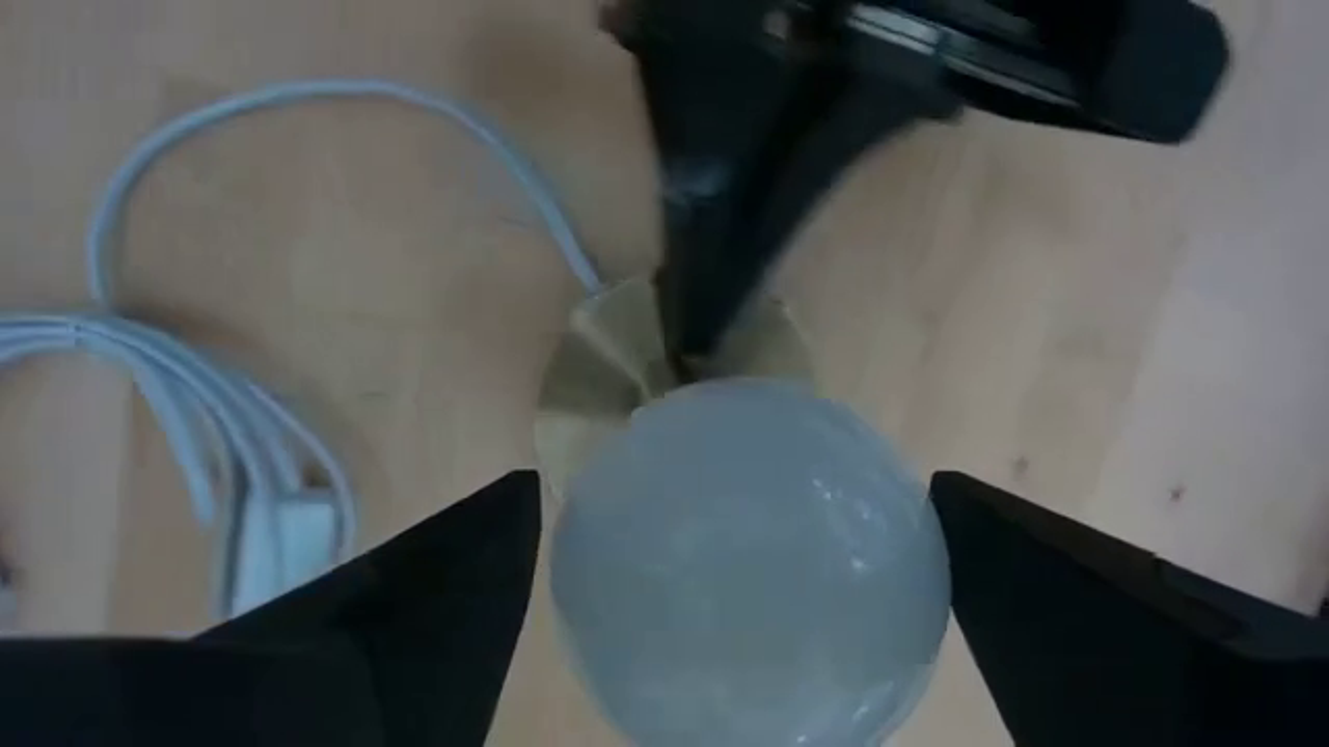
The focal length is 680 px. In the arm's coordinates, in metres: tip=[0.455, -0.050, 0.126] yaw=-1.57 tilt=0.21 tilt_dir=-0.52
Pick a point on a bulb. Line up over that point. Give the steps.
Bulb: at (740, 571)
Spot straight below the gripper: (736, 491)
Gap right in the image ≈ -0.002 m
Gap up in the image ≈ -0.006 m
Image right, in the arm's axes = (cos(yaw), sin(yaw)) = (cos(-1.57), sin(-1.57)) = (0.001, -1.000)
Image up, in the arm's axes = (-sin(yaw), cos(yaw)) = (1.000, 0.001)
Move = gap right × image right + gap up × image up = -0.002 × (0.001, -1.000) + (-0.006) × (1.000, 0.001) = (-0.006, 0.002) m
Goal = tip + move = (0.455, -0.050) + (-0.006, 0.002) = (0.449, -0.048) m
Distance to move = √((-0.006)² + 0.002²) = 0.006 m
Lined up already (within 0.02 m)? 0.006 < 0.02, so yes
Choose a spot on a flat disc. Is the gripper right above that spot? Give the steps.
Flat disc: at (592, 364)
Spot straight below the gripper: (736, 491)
Gap right in the image ≈ -0.023 m
Gap up in the image ≈ 0.004 m
Image right, in the arm's axes = (cos(yaw), sin(yaw)) = (cos(-1.57), sin(-1.57)) = (0.001, -1.000)
Image up, in the arm's axes = (-sin(yaw), cos(yaw)) = (1.000, 0.001)
Move = gap right × image right + gap up × image up = -0.023 × (0.001, -1.000) + 0.004 × (1.000, 0.001) = (0.004, 0.023) m
Goal = tip + move = (0.455, -0.050) + (0.004, 0.023) = (0.459, -0.027) m
Distance to move = √(0.004² + 0.023²) = 0.023 m
Lined up (within 0.02 m)? 0.023 ≥ 0.02, so no
